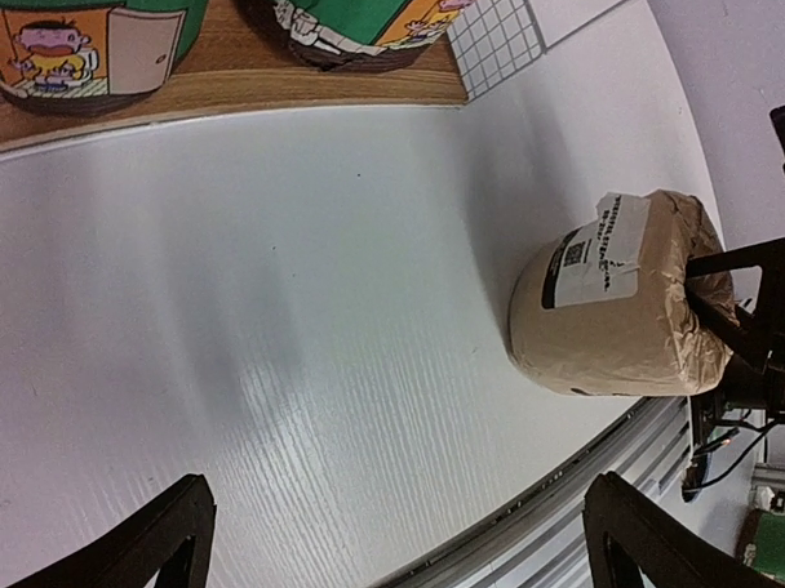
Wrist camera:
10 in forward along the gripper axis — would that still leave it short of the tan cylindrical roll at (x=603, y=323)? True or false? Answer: false
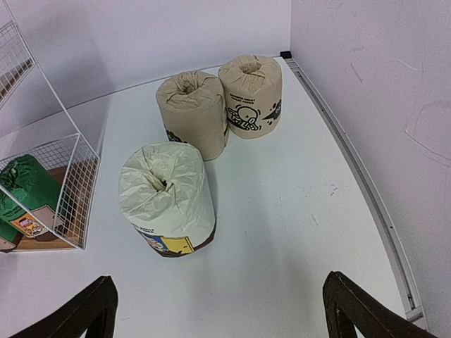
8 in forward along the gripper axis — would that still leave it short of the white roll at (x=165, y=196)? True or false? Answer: false
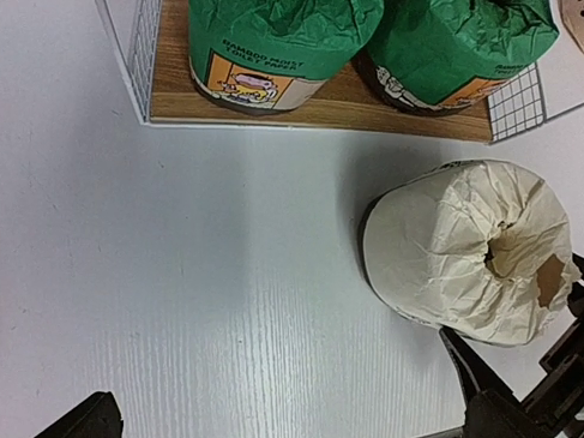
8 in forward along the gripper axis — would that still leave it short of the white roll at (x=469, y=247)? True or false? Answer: false
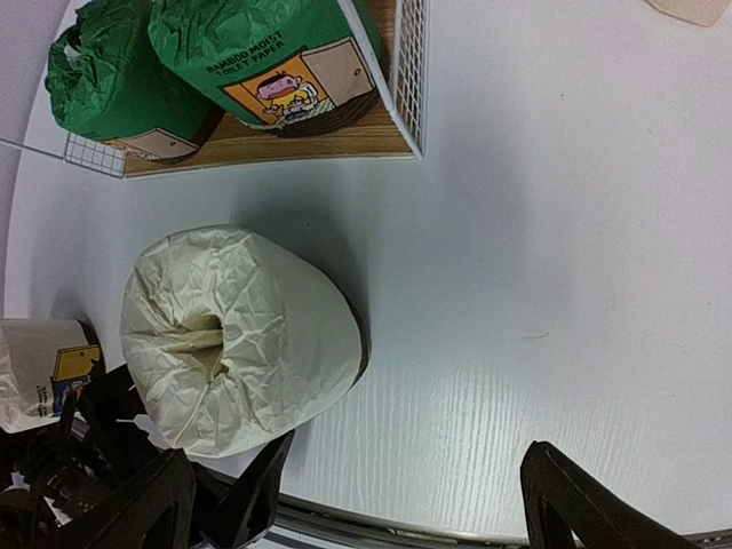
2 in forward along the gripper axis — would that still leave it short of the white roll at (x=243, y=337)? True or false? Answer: true
